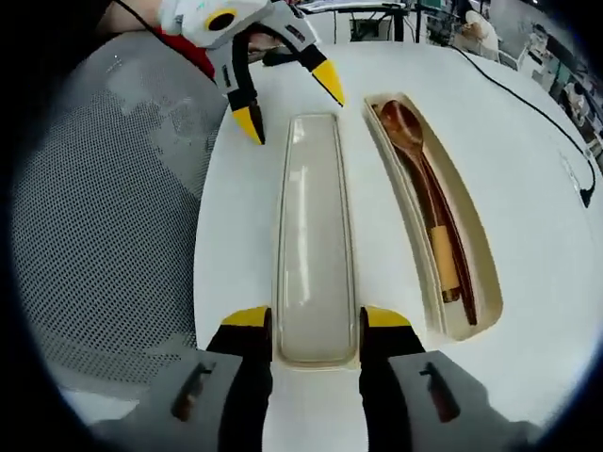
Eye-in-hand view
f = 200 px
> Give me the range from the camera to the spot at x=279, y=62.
About 32.4 cm.
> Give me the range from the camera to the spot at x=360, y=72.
About 25.2 cm.
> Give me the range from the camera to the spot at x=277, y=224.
About 15.1 cm.
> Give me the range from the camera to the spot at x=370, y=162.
About 17.0 cm.
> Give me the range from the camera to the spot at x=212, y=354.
About 5.8 cm.
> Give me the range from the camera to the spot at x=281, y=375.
About 11.1 cm.
